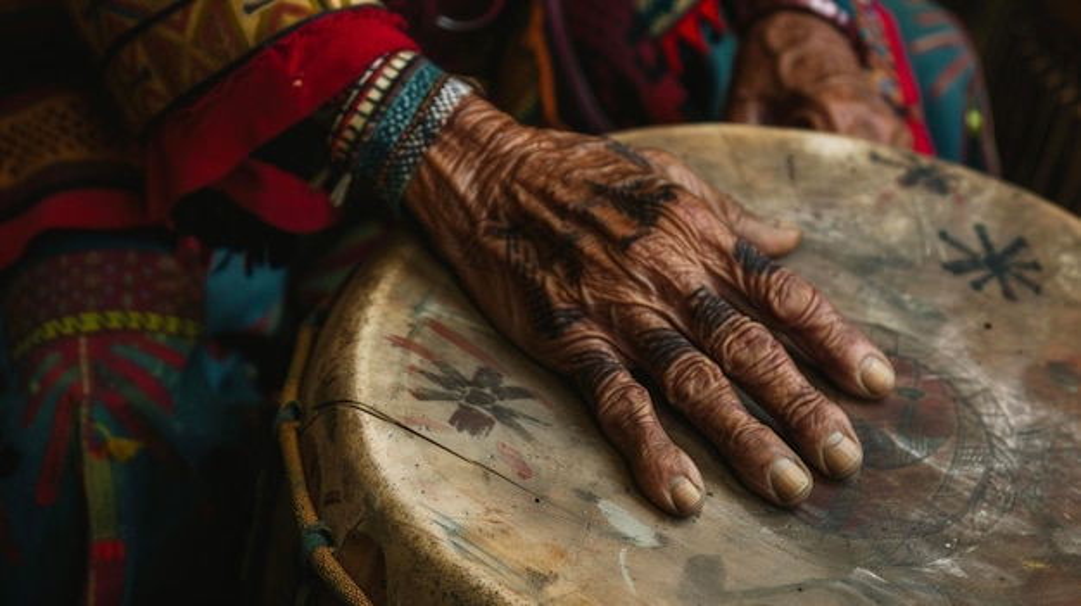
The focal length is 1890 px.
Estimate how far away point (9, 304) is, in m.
0.739
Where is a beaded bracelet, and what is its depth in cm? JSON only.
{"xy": [385, 126], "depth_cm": 69.7}
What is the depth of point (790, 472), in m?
0.616
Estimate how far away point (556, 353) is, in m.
0.660
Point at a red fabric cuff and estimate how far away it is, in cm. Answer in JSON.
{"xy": [265, 118], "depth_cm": 69.3}
